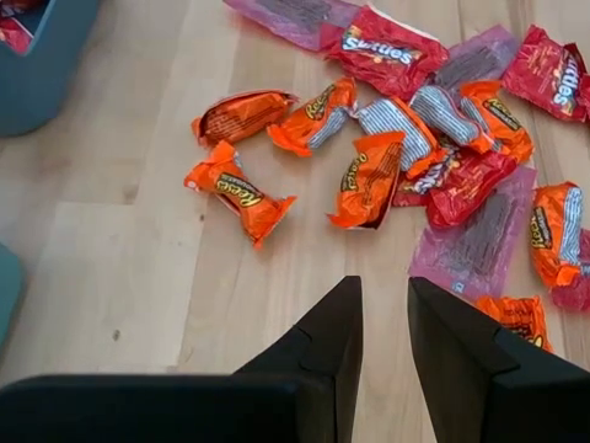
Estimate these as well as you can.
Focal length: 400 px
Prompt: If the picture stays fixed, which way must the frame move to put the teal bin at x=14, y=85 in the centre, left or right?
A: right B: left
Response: B

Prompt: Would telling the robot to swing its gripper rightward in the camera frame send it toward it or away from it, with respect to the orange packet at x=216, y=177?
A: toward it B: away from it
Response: B

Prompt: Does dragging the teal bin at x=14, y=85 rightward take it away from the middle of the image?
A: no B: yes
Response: A

